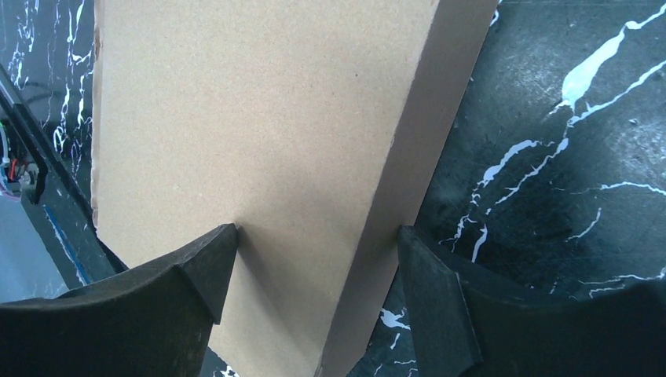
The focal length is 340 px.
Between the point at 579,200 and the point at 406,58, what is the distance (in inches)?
3.50

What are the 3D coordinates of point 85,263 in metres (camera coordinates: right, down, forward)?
(-0.301, 0.087, 0.408)

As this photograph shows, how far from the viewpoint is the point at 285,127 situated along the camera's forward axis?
12.6cm

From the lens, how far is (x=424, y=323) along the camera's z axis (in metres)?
0.110

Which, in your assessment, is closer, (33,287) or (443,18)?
(443,18)

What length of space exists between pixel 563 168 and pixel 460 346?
90 mm

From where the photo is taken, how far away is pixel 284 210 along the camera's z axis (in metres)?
0.131

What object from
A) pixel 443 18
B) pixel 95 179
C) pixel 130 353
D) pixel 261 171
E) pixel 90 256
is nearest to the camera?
pixel 130 353

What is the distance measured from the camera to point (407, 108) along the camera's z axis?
0.339ft

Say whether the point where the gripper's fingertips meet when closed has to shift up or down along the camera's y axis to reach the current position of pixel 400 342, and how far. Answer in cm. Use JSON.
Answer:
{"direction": "down", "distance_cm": 6.3}

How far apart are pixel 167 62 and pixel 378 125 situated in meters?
0.114

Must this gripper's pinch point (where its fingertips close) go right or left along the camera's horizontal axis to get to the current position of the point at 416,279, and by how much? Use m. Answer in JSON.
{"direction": "right", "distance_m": 0.037}

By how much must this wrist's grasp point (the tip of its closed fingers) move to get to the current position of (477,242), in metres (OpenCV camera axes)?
(0.072, 0.005, 0.002)

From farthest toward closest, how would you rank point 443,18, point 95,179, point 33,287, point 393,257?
point 33,287, point 95,179, point 393,257, point 443,18

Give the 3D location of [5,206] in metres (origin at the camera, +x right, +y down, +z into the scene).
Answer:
(-0.535, 0.024, 0.549)

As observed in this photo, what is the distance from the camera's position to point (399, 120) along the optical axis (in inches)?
4.03

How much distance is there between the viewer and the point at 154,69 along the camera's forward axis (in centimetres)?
16.6

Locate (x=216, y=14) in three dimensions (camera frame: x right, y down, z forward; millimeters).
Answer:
(-48, -72, 138)

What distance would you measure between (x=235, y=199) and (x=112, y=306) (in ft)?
0.275

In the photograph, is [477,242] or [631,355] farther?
[477,242]

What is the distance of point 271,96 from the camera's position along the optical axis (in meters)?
0.127

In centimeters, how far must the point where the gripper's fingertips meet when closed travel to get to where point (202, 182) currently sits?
5.8

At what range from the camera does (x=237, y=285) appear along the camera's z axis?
0.152 meters

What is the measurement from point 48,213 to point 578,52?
57.7cm

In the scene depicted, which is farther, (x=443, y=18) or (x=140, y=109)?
(x=140, y=109)

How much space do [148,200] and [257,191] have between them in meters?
0.085

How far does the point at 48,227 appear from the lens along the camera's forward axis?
454 millimetres
